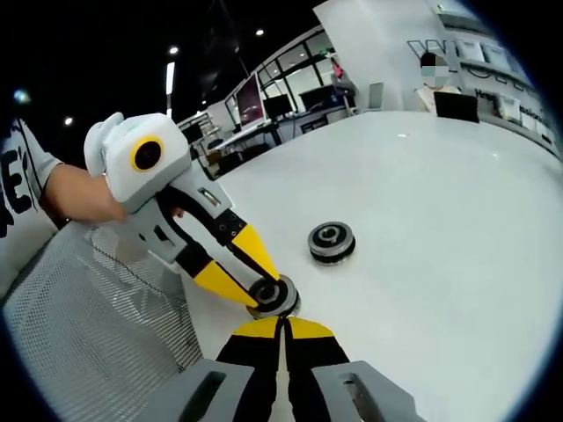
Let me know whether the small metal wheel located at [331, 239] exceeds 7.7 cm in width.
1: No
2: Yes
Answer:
1: No
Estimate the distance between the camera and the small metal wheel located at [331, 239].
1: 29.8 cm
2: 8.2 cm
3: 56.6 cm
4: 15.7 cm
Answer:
4: 15.7 cm
